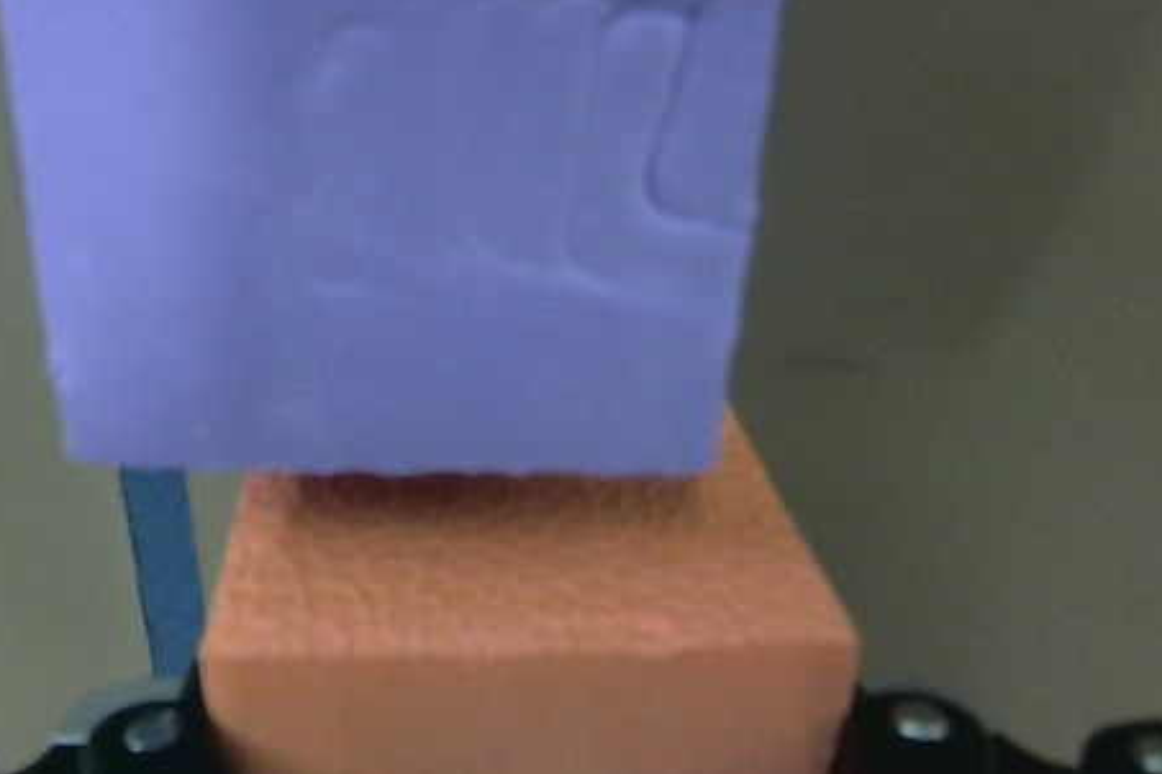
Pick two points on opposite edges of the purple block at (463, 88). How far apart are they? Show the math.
Real size ≈ 5.9 cm
Edge pixels: (11, 88), (768, 88)
Apparent size = 768 - 11 = 757 px
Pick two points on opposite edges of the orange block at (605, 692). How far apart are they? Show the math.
Real size ≈ 5.6 cm
Edge pixels: (222, 736), (854, 665)
Apparent size = √((854 - 222)² + (736 - 665)²) = 636 px
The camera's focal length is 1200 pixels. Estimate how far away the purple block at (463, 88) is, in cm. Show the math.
Depth = focal length × real size / apparent size = 1200 × 5.9 / 757 = 9.4 cm
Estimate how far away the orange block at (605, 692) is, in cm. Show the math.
Depth = focal length × real size / apparent size = 1200 × 5.6 / 636 = 10.6 cm
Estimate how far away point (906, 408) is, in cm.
16.8
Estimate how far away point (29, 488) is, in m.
0.178
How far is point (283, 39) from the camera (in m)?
0.092
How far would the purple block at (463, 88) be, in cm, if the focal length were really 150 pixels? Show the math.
Depth = focal length × real size / apparent size = 150 × 5.9 / 757 = 1.2 cm
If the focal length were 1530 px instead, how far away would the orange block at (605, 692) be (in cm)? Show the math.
Depth = focal length × real size / apparent size = 1530 × 5.6 / 636 = 13.5 cm
